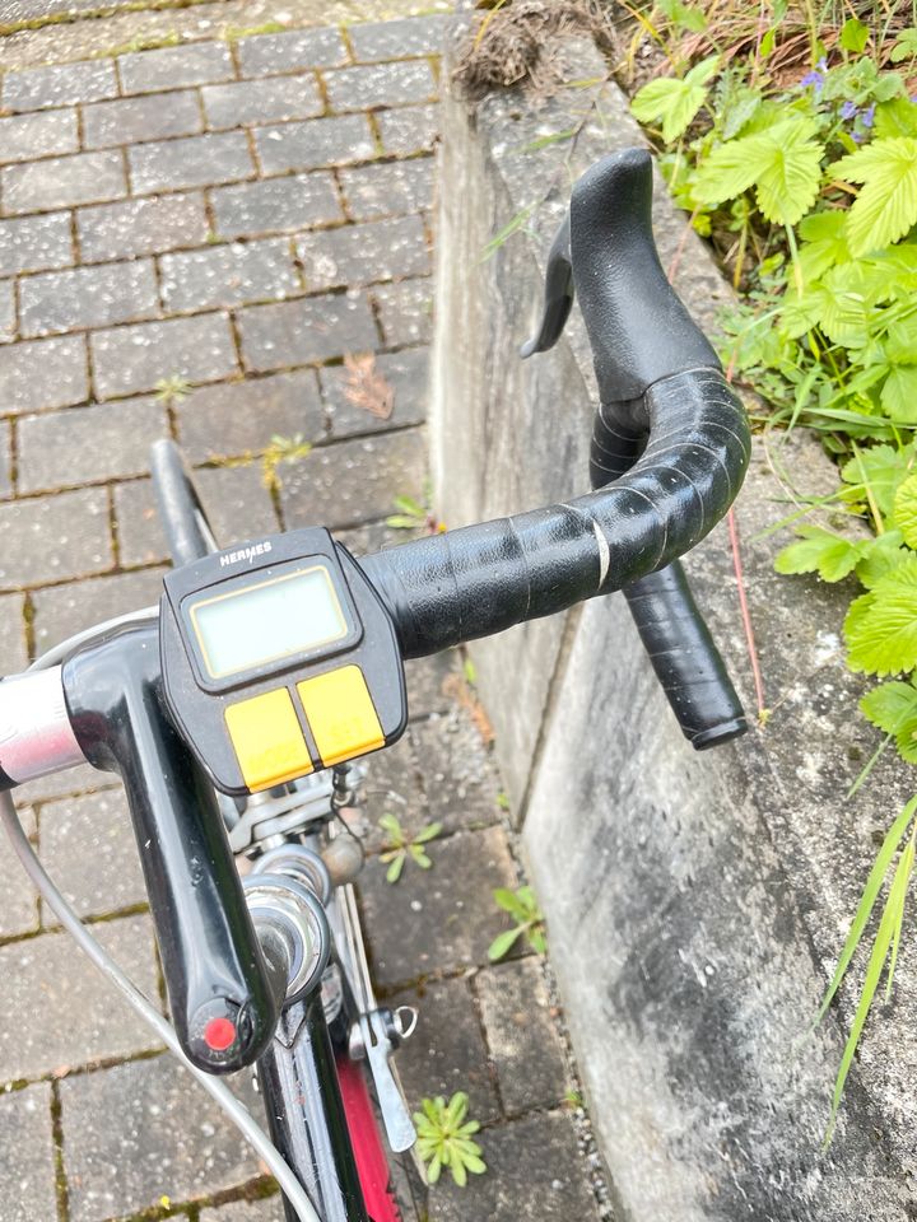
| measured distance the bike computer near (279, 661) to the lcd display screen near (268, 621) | 1.1cm |
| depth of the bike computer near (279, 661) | 34.5cm |
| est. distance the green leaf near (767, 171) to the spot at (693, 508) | 29.7cm |
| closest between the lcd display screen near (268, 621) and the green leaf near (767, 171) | The lcd display screen |
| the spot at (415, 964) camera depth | 83.3cm |
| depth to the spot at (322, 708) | 34.4cm |
